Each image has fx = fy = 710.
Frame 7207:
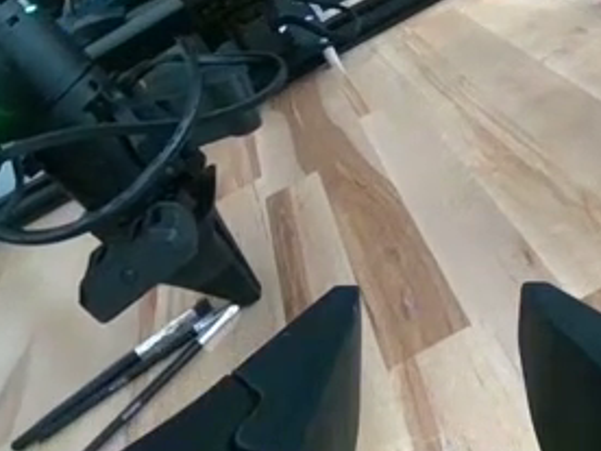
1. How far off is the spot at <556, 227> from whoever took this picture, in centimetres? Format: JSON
{"result_cm": 34}
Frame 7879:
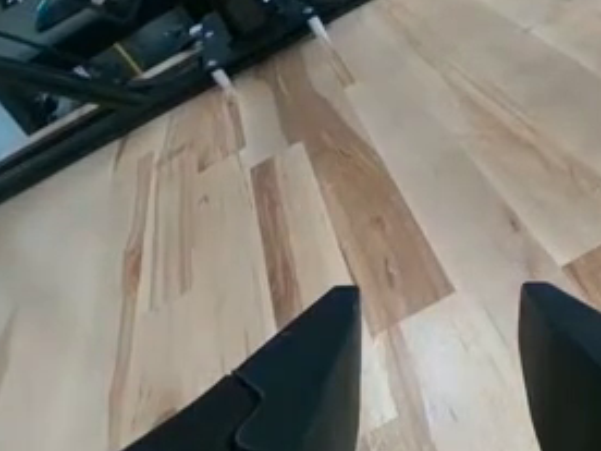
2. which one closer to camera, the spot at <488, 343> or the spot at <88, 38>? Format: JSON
{"result": "spot at <488, 343>"}
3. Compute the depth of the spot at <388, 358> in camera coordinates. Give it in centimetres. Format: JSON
{"result_cm": 31}
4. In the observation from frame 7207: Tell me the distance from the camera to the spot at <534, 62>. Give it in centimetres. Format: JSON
{"result_cm": 49}
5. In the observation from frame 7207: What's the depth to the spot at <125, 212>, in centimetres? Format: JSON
{"result_cm": 36}
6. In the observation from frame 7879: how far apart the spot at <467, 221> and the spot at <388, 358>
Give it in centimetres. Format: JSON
{"result_cm": 9}
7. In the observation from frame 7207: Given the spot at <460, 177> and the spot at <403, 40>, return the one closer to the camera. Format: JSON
{"result": "spot at <460, 177>"}
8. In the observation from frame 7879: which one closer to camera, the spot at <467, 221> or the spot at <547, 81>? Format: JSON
{"result": "spot at <467, 221>"}
